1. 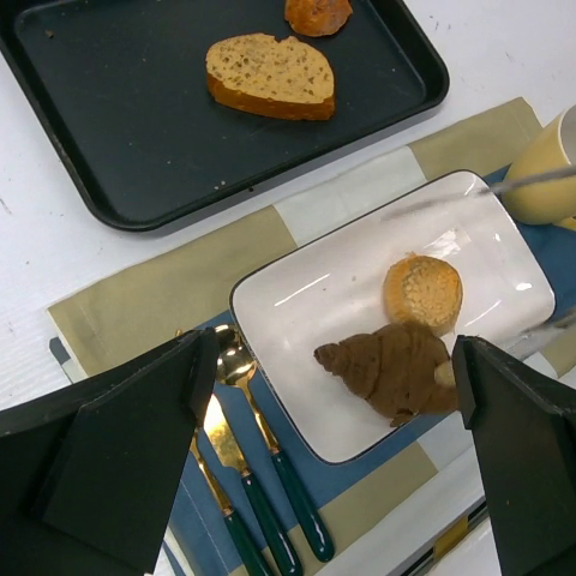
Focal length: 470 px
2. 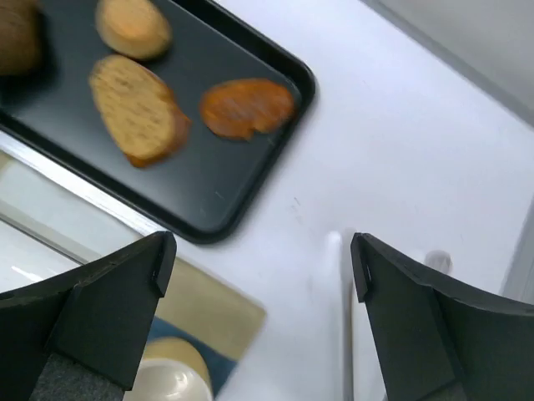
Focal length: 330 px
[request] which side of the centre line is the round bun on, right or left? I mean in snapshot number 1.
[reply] Right.
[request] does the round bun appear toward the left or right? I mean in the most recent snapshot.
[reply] Left.
